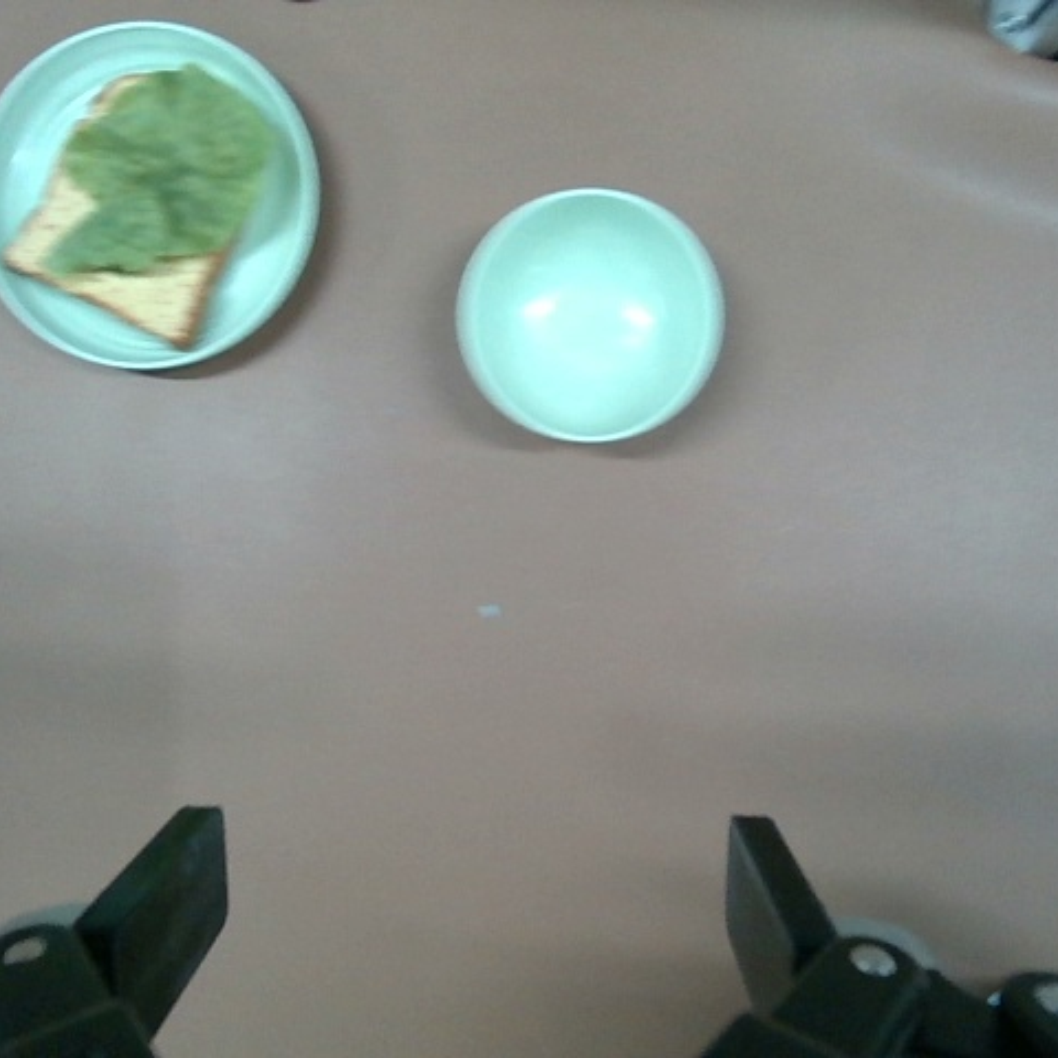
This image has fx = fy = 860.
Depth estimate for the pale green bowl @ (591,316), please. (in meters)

That's 0.494 meters.

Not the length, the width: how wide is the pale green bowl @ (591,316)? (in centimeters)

Something like 14.2 centimeters.

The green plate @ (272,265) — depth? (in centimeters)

It's roughly 50.1 centimeters from the lens.

